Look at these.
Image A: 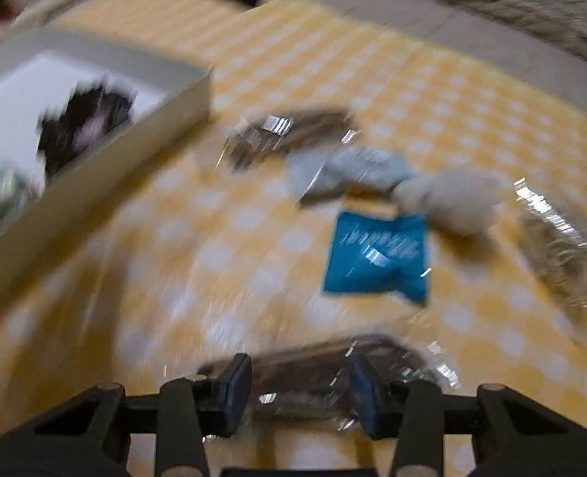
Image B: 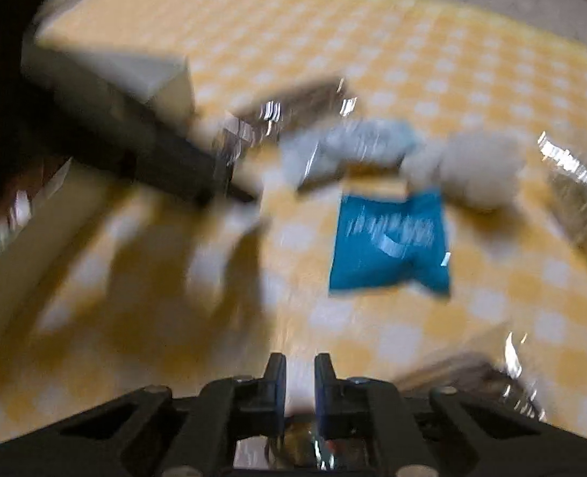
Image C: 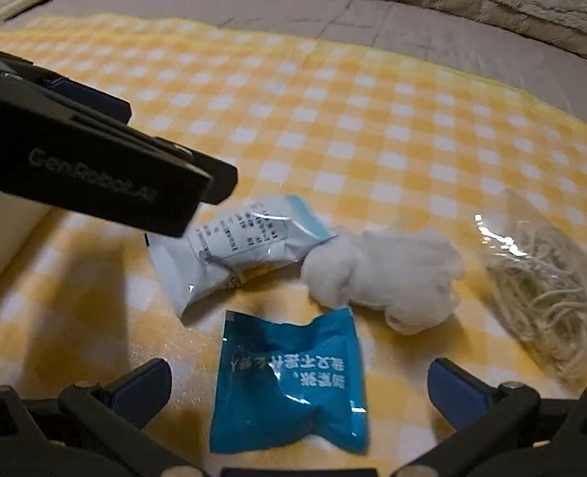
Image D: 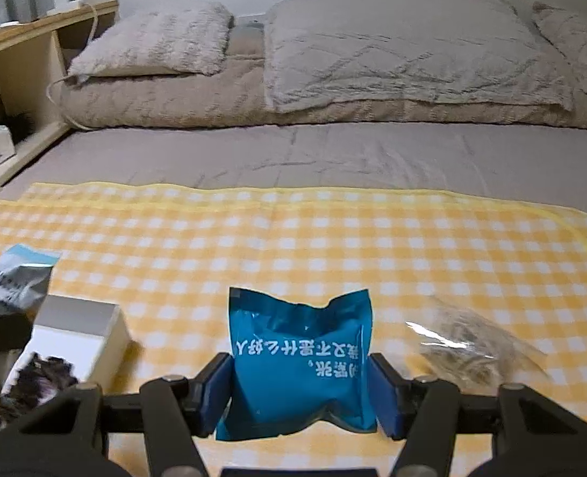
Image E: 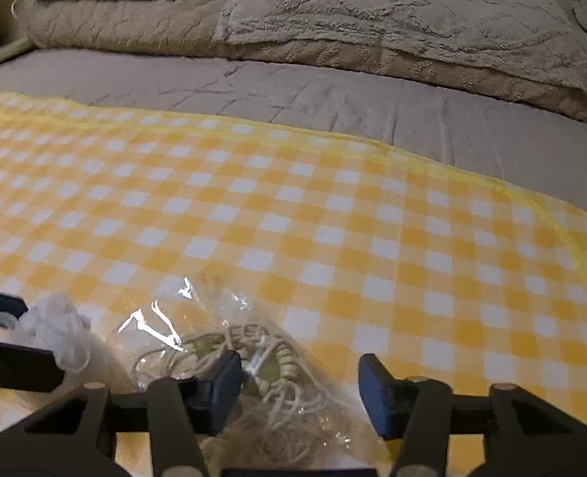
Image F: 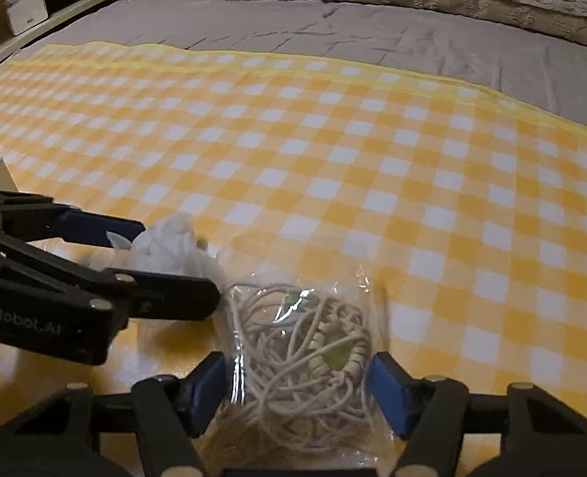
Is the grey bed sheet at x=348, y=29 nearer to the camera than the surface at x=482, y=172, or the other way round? The closer one is the surface at x=482, y=172.
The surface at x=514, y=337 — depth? 178 millimeters or so.
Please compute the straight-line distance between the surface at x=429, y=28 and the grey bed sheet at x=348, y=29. About 115 millimeters.
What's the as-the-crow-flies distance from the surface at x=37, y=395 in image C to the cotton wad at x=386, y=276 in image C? 177 millimeters
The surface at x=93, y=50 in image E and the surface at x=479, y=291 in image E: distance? roughly 816 millimeters
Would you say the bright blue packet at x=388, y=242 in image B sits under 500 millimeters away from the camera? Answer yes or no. yes
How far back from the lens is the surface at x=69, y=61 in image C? Around 392 millimeters.
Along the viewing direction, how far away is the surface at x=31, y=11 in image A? 496 millimeters from the camera.
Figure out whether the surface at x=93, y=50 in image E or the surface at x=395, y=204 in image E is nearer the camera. Going with the surface at x=395, y=204 in image E.
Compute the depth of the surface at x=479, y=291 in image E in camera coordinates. About 239 millimeters from the camera.
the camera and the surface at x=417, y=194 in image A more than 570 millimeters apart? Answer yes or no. no
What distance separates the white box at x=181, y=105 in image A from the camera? I'd estimate 315 millimeters.
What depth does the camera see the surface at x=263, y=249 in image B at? The depth is 235 millimeters.
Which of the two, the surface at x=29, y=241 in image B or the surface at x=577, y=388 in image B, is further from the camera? It would be the surface at x=29, y=241 in image B.
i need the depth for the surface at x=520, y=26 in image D It's roughly 783 millimeters from the lens.
